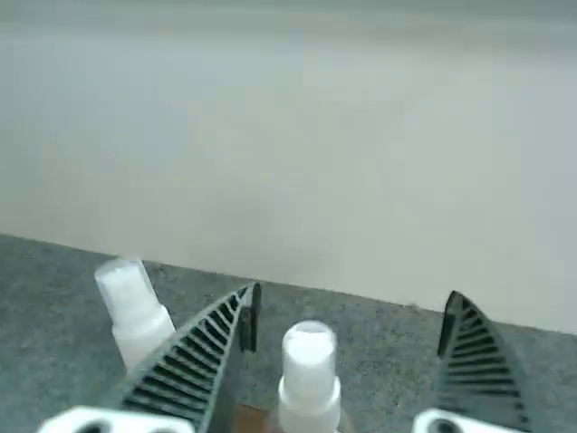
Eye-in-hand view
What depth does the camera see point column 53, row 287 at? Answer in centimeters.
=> It's roughly 36.8 cm from the lens.
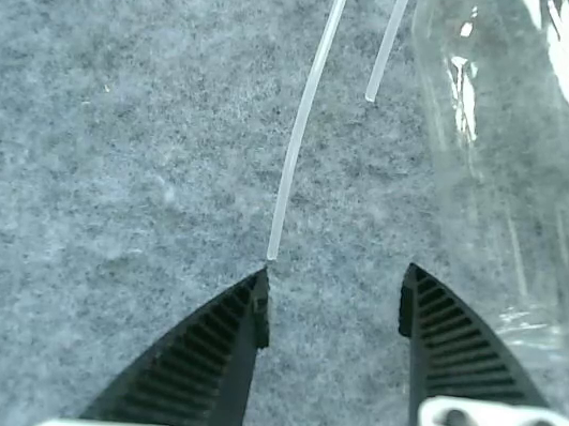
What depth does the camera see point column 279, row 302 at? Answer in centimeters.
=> It's roughly 13.6 cm from the lens.
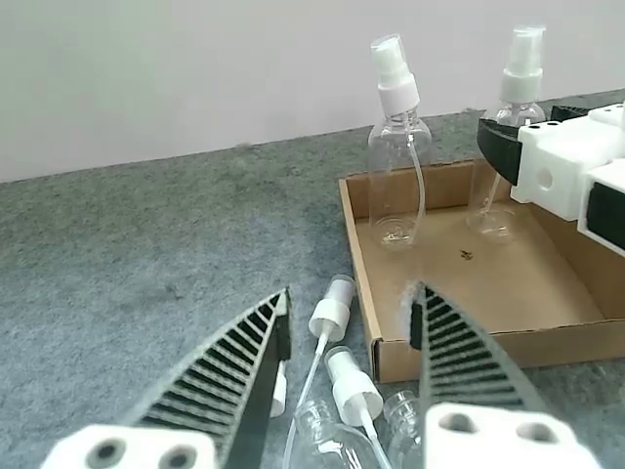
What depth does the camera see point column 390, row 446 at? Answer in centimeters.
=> It's roughly 21.9 cm from the lens.
